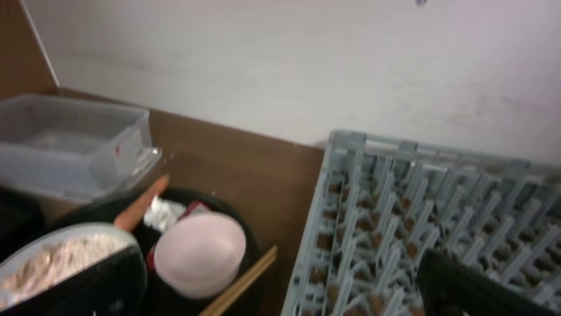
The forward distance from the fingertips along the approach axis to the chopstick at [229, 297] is 17 cm.
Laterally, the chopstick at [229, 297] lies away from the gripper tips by 6 cm left.
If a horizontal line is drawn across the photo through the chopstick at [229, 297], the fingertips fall above it.
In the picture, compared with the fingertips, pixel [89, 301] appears lower.
